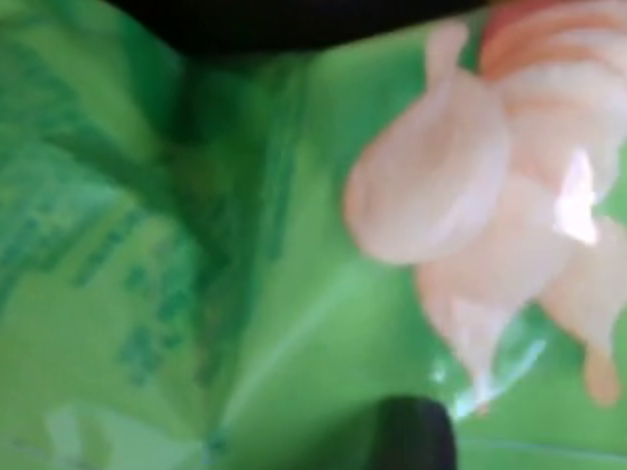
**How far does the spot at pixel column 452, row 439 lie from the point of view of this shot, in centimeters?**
approx. 10.4 cm

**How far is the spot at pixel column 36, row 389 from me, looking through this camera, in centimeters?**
approx. 12.4 cm

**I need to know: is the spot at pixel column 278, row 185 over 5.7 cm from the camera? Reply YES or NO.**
YES

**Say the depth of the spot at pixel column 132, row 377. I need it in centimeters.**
approx. 12.2 cm

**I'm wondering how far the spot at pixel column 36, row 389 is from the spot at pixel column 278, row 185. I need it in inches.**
approx. 1.3 in

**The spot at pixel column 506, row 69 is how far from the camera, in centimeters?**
approx. 11.5 cm

